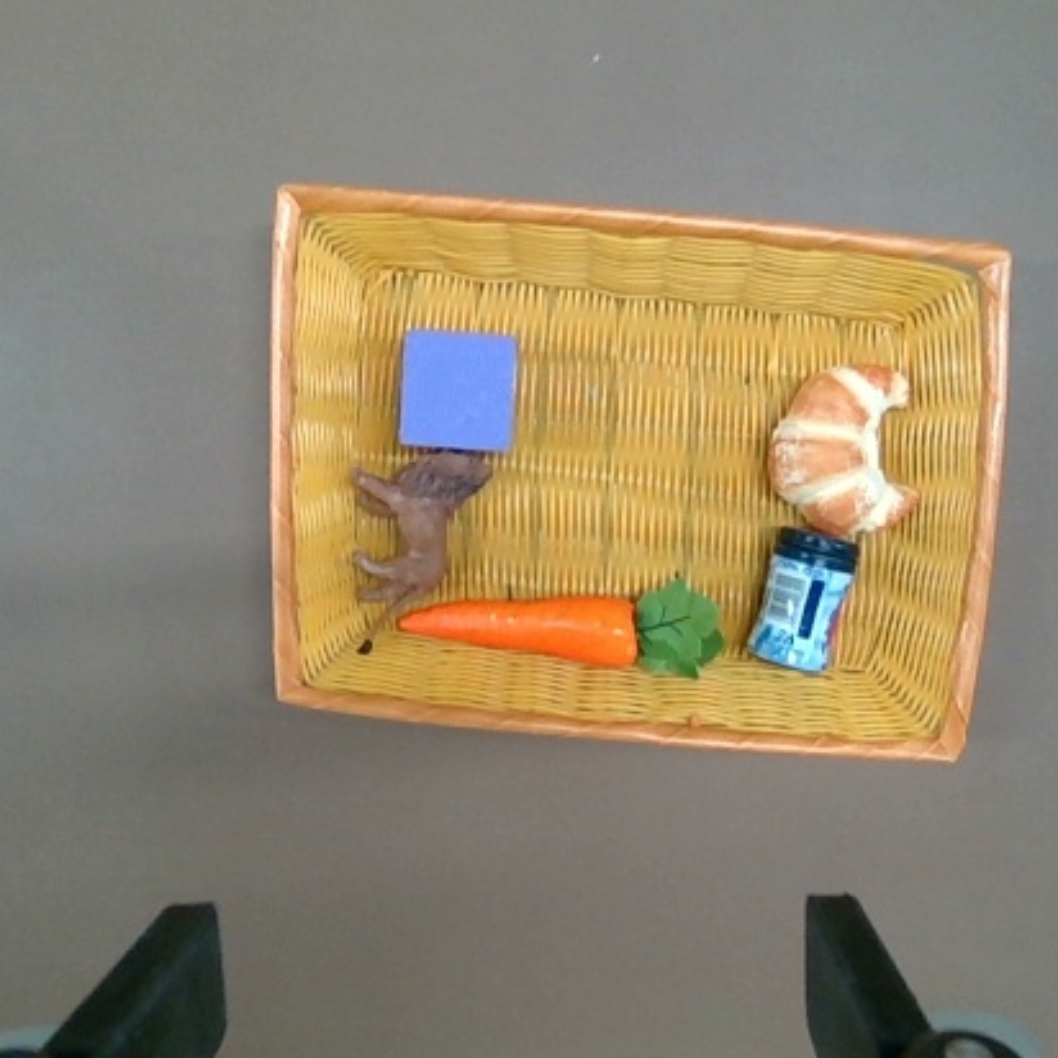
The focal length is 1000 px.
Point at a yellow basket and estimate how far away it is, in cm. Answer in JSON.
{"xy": [671, 329], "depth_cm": 58.8}
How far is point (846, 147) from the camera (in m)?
0.582
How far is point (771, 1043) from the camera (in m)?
0.647
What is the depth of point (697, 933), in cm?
63.8
